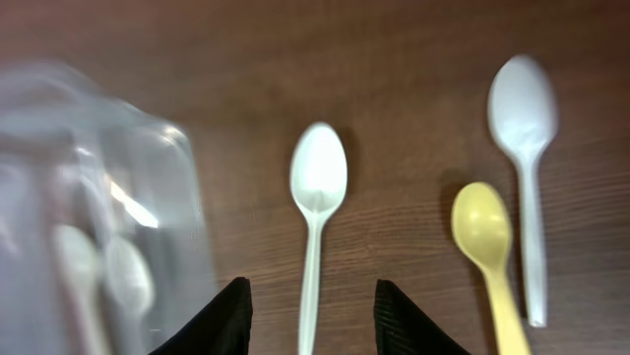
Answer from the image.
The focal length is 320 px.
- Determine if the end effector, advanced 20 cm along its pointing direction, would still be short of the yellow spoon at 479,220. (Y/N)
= N
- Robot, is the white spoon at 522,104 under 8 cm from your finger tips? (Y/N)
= N
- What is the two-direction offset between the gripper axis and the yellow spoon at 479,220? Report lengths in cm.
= right by 10.3, down by 3.5
